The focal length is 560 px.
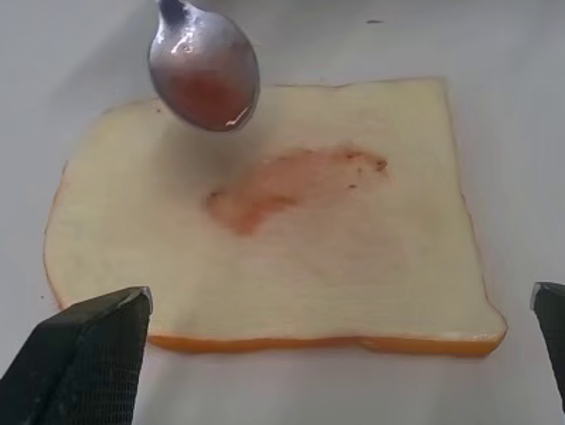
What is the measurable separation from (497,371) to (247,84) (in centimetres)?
10.7

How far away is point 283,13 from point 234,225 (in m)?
0.130

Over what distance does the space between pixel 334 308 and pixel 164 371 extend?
0.050 m

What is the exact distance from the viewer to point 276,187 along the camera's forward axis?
0.592 ft

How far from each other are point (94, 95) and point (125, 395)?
170mm

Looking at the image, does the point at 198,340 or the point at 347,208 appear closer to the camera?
the point at 198,340

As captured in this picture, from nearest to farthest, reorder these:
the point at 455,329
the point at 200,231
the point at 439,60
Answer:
the point at 455,329
the point at 200,231
the point at 439,60

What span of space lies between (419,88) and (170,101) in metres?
0.094

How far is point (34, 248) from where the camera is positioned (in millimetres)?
183

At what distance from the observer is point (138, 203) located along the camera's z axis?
0.590ft

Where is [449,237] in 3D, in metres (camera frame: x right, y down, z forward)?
(0.050, 0.008, 0.164)

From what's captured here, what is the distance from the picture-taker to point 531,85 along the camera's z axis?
218mm

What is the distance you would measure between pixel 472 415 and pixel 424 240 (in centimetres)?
5.2

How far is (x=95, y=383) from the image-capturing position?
75 mm

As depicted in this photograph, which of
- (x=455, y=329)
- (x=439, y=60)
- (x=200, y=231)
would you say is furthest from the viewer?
(x=439, y=60)

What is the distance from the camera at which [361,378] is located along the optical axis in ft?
0.481

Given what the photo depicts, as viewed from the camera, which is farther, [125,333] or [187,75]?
[187,75]

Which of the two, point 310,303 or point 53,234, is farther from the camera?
point 53,234

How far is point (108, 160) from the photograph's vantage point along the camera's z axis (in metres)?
0.192

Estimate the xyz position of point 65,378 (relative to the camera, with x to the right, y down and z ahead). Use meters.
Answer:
(-0.026, 0.020, 0.066)

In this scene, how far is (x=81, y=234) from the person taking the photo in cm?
17.4

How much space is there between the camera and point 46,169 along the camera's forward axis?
206 millimetres

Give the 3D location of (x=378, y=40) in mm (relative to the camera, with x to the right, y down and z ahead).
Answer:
(41, -73, 242)
